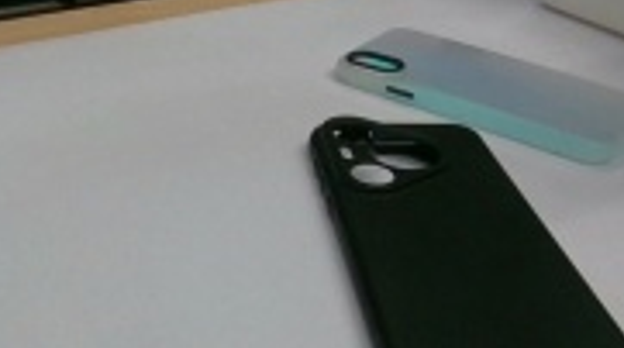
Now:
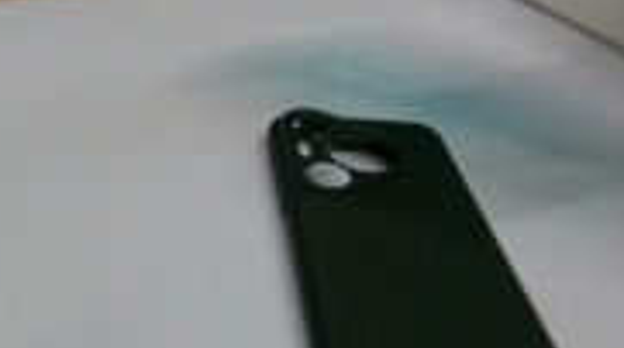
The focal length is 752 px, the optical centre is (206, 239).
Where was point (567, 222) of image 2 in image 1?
[613, 207]
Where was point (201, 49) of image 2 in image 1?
[237, 72]
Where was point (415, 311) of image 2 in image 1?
[469, 293]
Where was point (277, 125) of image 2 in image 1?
[318, 134]
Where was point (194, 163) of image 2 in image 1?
[240, 173]
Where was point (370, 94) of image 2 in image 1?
[405, 102]
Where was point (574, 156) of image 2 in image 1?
[613, 147]
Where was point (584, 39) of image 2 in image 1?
[613, 40]
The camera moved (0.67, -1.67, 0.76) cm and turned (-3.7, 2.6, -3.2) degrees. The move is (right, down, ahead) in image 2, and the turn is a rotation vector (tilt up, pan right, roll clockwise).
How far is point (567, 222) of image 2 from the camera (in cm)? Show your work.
Match in image 1: (613, 207)
Lens distortion: small
Corrected for the turn = (613, 207) rotated by (3.7, -2.6, 3.2) degrees = (574, 181)
Parallax in y = 181 − 222 = -41 px
Pixels from centre = 181 − 239 = -58 px
Depth = (focal length × move down − pixels from centre × move ahead) / parallax = (752 × (-1.67) − (-58) × 0.76) / (-41) = (-1255.84 − (-44.08)) / (-41) = -1211.76 / (-41) = 29.6 cm
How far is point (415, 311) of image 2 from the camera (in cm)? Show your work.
Match in image 1: (469, 293)
Lens distortion: small
Corrected for the turn = (469, 293) rotated by (3.7, -2.6, 3.2) degrees = (429, 257)
Parallax in y = 257 − 311 = -54 px
Pixels from centre = 257 − 239 = 18 px
Depth = (focal length × move down − pixels from centre × move ahead) / parallax = (752 × (-1.67) − 18 × 0.76) / (-54) = (-1255.84 − 13.68) / (-54) = -1269.52 / (-54) = 23.5 cm
